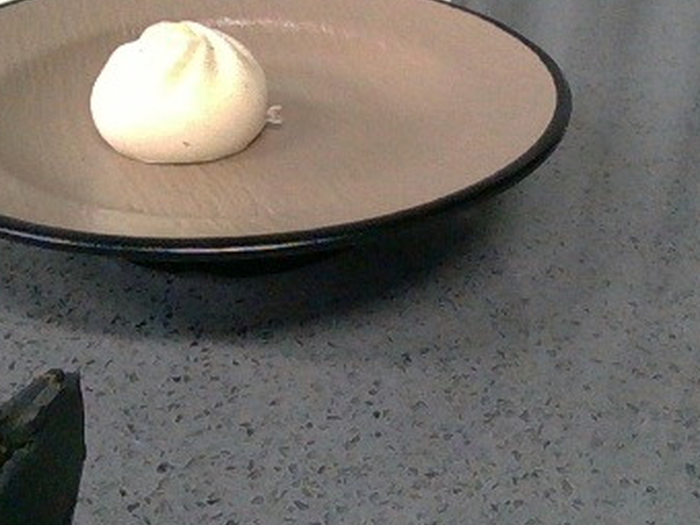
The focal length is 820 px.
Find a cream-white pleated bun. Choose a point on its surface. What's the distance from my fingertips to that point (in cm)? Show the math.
Where the fingertips would meet: at (396, 396), depth ~ 10.0 cm
Cream-white pleated bun: at (178, 97), depth ~ 25.1 cm
Ahead = object depth - fingertip depth = 25.1 - 10.0 = 15.1 cm
Right of the fingertips ~ -5.5 cm
Down from the fingertips ~ -5.7 cm
Total distance = sqrt(ahead**2 + right**2 + down**2) = sqrt(15.1**2 + (-5.5)**2 + (-5.7)**2) = 17.1 cm
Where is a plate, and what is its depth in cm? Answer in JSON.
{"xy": [421, 108], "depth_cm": 29.5}
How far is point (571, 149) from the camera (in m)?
0.337
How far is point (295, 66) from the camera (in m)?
0.334
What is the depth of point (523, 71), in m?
0.282
